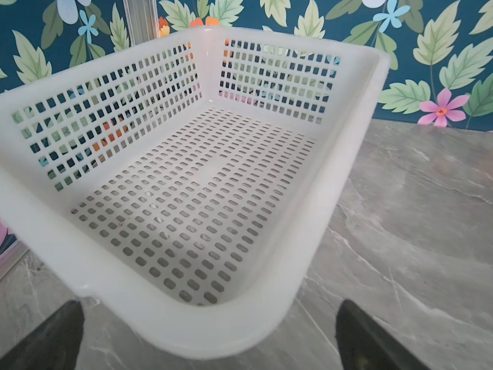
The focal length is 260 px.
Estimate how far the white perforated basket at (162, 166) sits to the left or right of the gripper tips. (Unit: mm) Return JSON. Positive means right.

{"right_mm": -51}

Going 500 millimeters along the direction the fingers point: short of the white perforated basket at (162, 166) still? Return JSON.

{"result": false}

